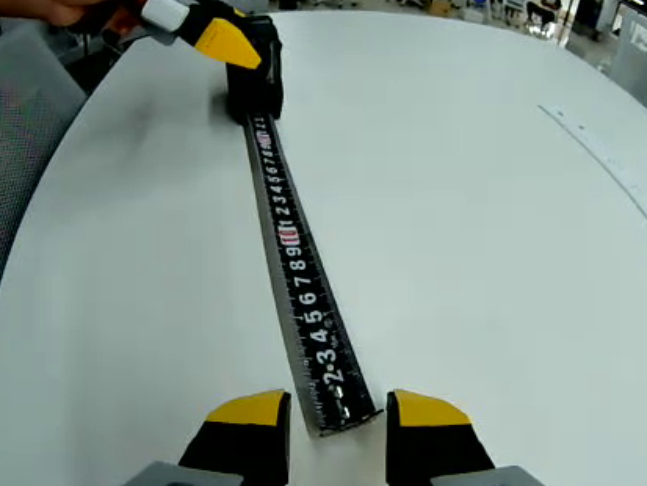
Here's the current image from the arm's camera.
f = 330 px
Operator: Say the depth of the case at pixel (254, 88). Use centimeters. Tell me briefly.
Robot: Its depth is about 24.6 centimeters.
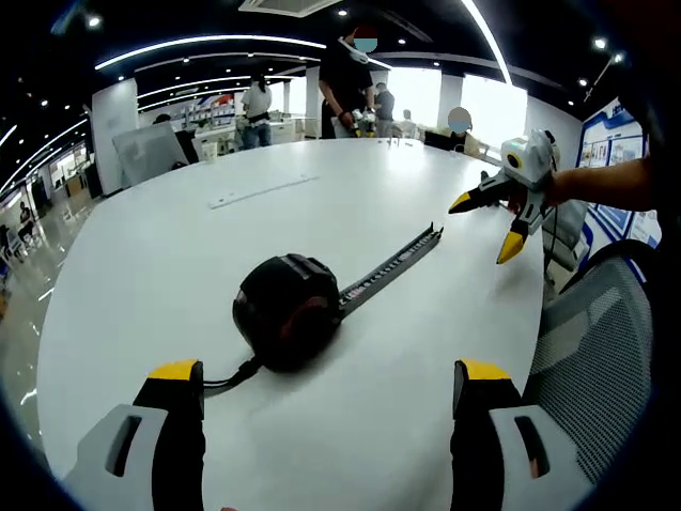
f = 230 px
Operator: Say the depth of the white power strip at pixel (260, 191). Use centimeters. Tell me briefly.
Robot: Its depth is about 49.4 centimeters.
